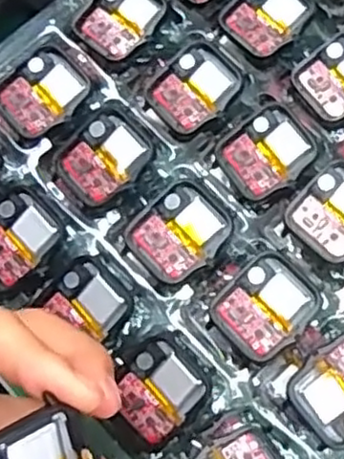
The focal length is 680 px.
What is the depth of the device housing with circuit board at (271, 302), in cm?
29.9
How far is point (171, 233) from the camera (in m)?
0.305
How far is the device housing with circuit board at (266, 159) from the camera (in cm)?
32.5
